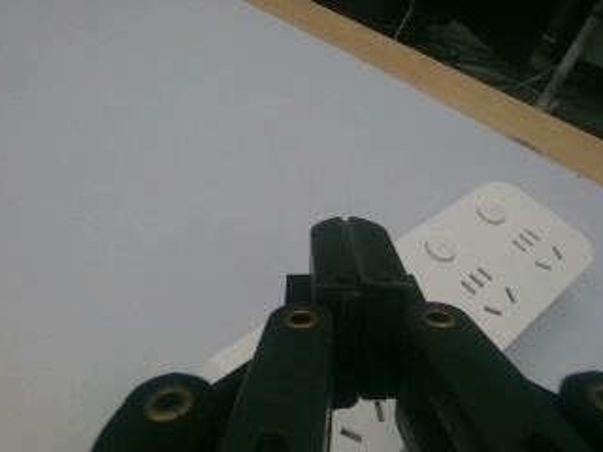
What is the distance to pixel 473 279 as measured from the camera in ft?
0.62

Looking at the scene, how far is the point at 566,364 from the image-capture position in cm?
20.0

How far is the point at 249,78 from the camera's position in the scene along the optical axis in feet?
1.11

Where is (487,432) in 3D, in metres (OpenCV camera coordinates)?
(0.022, 0.024, 0.048)

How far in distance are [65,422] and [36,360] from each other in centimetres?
3.2

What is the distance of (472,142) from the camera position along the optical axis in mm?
307

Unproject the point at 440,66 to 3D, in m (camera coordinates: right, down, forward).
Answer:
(0.141, -0.162, 0.416)

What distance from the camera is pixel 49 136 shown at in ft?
0.89

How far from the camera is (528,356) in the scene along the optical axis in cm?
20.0

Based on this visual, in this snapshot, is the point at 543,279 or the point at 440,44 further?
the point at 440,44

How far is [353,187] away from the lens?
26.5cm

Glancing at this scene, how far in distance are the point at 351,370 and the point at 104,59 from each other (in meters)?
0.35

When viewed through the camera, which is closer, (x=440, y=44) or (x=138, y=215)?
(x=138, y=215)

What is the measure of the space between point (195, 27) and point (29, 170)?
0.21 meters

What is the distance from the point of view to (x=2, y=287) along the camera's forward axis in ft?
0.65

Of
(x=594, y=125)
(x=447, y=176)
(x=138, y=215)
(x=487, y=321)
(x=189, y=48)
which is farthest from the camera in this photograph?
(x=594, y=125)

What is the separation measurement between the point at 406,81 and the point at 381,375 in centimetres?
35.5

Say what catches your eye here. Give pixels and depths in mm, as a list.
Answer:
- power strip (487,274): 192 mm
